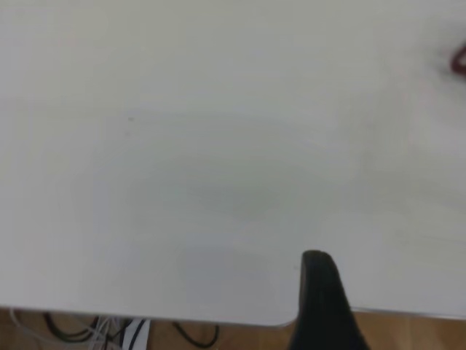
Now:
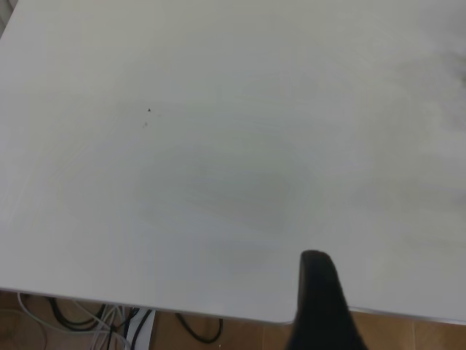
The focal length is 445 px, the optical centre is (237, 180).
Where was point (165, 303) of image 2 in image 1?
[160, 312]
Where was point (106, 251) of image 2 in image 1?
[98, 262]
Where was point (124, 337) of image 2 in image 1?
[120, 347]
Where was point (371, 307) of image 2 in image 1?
[366, 306]
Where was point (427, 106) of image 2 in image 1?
[412, 103]
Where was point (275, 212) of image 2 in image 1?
[267, 215]
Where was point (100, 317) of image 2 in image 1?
[94, 328]
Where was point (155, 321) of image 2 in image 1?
[151, 329]
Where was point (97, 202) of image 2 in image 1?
[87, 213]
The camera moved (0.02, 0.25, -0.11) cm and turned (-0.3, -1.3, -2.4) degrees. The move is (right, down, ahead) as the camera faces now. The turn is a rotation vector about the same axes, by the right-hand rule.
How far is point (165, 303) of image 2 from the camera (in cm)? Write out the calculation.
Match in image 1: (160, 312)
Lens distortion: small
Without the rotation = (160, 312) rotated by (0.3, 1.3, 2.4) degrees = (165, 306)
Disparity in y = 306 - 303 = 3 px, too small to triangulate
Depth by eye ≈ 46.4 cm
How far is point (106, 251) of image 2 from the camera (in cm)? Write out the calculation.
Match in image 1: (98, 262)
Lens distortion: small
Without the rotation = (98, 262) rotated by (0.3, 1.3, 2.4) degrees = (106, 253)
Disparity in y = 253 - 251 = 2 px, too small to triangulate
Depth by eye ≈ 48.5 cm
